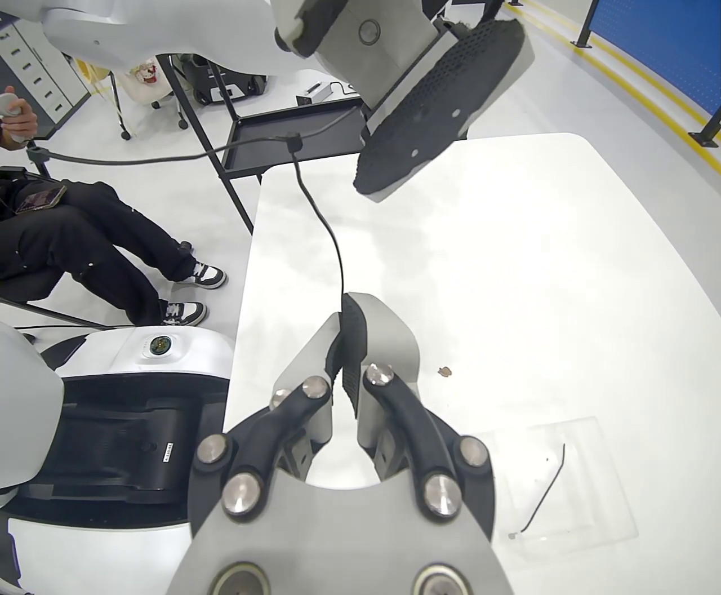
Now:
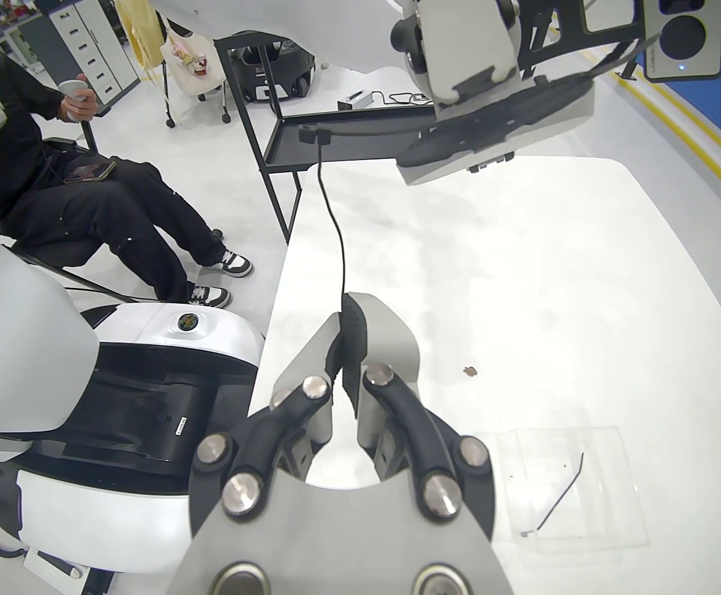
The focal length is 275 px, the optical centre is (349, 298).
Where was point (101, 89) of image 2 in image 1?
[51, 107]
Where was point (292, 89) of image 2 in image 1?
[247, 88]
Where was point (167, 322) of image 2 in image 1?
[138, 348]
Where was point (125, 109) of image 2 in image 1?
[78, 125]
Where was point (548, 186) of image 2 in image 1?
[511, 167]
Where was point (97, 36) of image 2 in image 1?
[40, 54]
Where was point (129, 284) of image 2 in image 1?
[99, 309]
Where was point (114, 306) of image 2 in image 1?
[83, 337]
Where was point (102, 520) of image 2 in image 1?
[99, 558]
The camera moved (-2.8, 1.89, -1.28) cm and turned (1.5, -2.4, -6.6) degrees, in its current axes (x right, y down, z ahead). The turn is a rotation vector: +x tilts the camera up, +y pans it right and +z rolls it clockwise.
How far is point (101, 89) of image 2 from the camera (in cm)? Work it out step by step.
Same point in image 1: (51, 107)
Lens distortion: too large to triangulate
Depth by eye ≈ 206.1 cm
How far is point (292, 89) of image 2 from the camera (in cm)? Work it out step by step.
Same point in image 1: (247, 88)
Lens distortion: too large to triangulate
Depth by eye ≈ 157.9 cm
